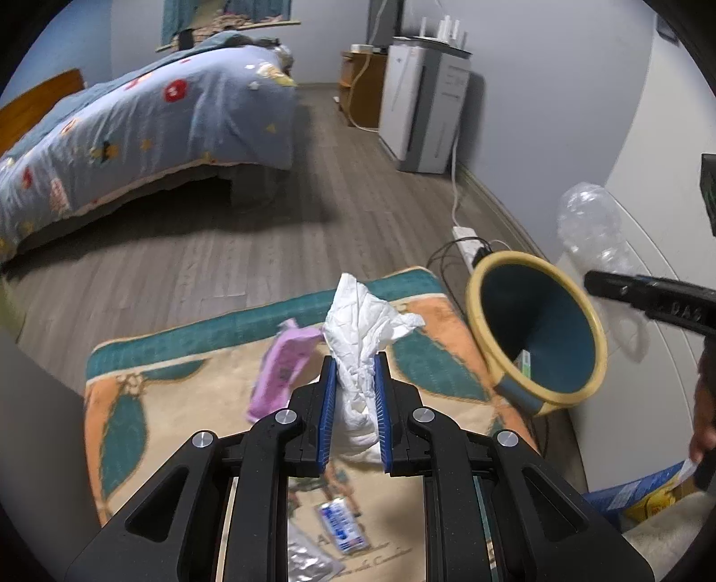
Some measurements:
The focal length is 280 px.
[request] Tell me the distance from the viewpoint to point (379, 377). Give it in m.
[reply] It's roughly 0.101 metres from the lens.
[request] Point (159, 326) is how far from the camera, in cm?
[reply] Close to 54.1 centimetres.
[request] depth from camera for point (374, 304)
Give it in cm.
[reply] It's about 14.3 centimetres away.
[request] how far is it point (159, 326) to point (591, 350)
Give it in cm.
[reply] Straight line: 88.1 centimetres.
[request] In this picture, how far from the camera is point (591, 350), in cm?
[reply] Somewhere near 31.3 centimetres.
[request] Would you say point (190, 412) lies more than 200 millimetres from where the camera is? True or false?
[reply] true
